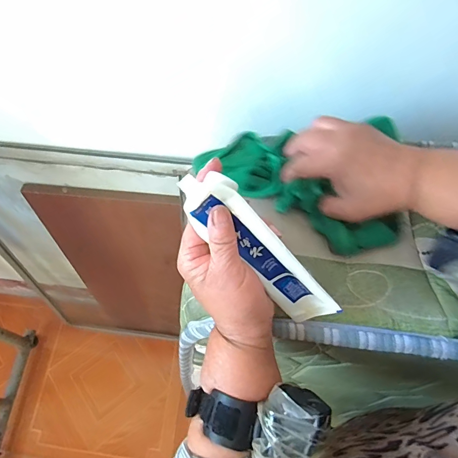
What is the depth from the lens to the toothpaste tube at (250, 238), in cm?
27.7
